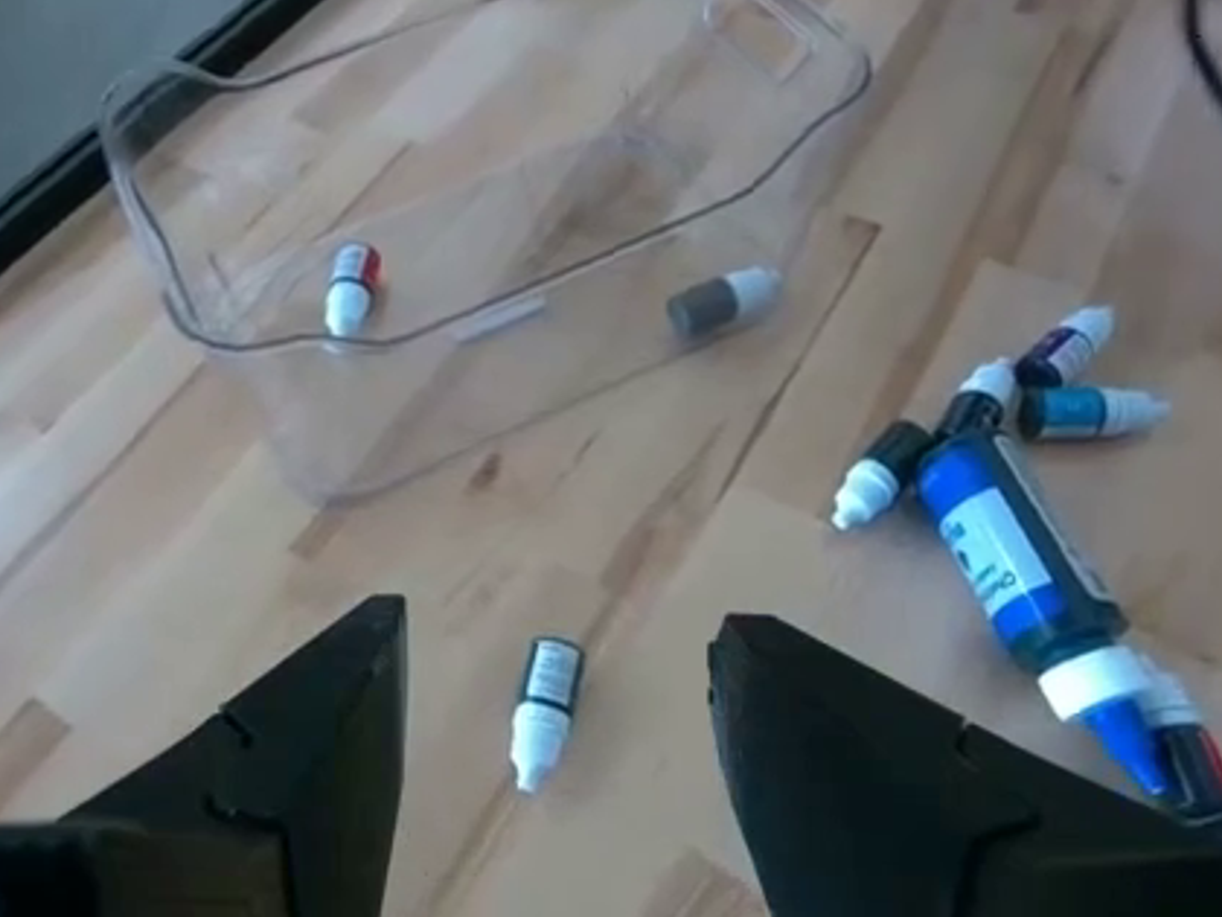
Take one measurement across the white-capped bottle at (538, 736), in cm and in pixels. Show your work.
Physical size ~ 5.0 cm
Edge pixels: (526, 791), (560, 637)
Size in pixels = sqrt((560 - 526)**2 + (791 - 637)**2) = 158 px
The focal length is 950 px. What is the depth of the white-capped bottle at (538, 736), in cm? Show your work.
Distance from the camera = focal length * physical size / size in pixels = 950 * 5.0 / 158 = 30.1 cm
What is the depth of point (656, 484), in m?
0.362
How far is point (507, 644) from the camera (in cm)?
33.2
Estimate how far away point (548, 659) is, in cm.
30.9
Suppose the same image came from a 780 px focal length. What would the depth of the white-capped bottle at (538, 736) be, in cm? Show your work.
Distance from the camera = focal length * physical size / size in pixels = 780 * 5.0 / 158 = 24.7 cm
